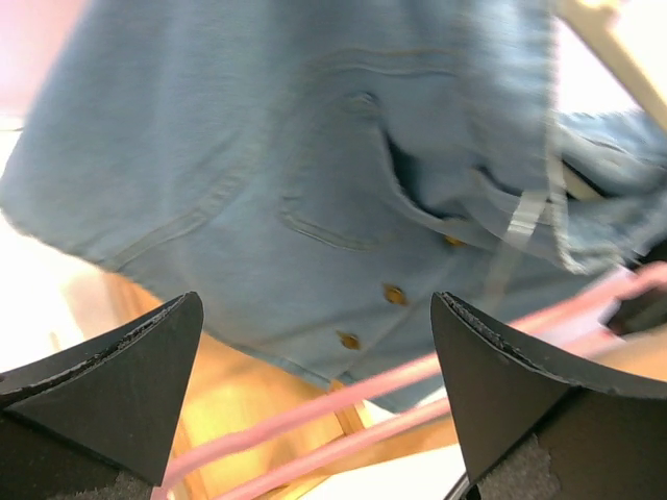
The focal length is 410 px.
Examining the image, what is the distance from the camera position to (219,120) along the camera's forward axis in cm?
18.7

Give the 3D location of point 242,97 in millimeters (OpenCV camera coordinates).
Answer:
(-40, -71, 184)

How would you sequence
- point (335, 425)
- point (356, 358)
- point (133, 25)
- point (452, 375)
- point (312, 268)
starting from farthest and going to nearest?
point (335, 425)
point (356, 358)
point (312, 268)
point (133, 25)
point (452, 375)

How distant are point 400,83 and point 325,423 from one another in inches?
18.24

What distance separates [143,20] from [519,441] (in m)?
0.185

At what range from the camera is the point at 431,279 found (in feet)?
1.076

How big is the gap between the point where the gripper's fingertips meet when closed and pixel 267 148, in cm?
10.1

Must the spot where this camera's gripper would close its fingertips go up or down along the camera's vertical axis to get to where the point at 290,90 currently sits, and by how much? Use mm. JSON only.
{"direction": "up", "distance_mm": 96}

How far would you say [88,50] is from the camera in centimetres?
16.3

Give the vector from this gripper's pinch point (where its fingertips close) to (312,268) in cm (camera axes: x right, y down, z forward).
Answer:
(-0.9, -0.7, 15.8)

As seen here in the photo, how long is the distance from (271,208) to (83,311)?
333 millimetres

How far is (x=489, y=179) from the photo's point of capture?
20.2 cm

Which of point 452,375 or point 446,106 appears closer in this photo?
point 452,375

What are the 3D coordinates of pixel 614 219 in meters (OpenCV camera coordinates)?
(0.164, -0.020, 0.234)

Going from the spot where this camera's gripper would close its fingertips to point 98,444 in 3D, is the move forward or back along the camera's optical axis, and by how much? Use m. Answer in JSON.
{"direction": "back", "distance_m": 0.066}

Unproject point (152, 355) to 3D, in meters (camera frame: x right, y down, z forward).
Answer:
(-0.047, 0.027, 0.108)

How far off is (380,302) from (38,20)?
20.10 inches

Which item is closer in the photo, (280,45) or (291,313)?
(280,45)

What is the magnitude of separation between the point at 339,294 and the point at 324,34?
20.3 cm

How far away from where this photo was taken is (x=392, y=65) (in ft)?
0.605

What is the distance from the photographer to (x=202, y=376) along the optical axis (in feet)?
1.603

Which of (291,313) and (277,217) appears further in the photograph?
(291,313)

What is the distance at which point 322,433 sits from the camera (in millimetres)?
531

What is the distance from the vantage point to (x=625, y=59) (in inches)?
7.79

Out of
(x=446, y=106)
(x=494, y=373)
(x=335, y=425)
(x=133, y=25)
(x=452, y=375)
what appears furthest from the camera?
(x=335, y=425)

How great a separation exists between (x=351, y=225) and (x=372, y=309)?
93 millimetres

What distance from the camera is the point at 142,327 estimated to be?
0.352ft
